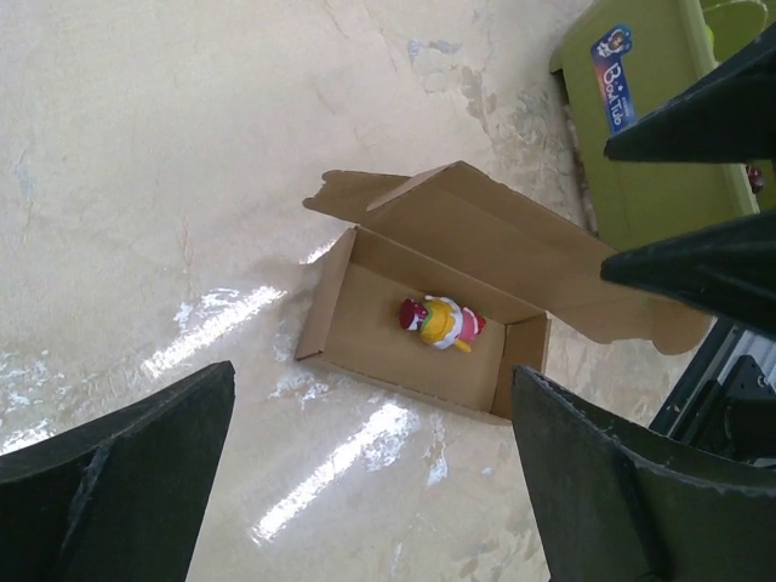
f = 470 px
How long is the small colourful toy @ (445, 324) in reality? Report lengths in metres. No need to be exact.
0.06 metres

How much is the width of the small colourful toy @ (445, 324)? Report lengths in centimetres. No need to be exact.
4 centimetres

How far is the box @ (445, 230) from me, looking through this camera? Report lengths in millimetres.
295 millimetres

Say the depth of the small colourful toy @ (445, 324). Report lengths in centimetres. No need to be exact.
36 centimetres

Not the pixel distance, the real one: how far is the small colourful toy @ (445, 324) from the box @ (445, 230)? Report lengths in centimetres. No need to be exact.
9 centimetres

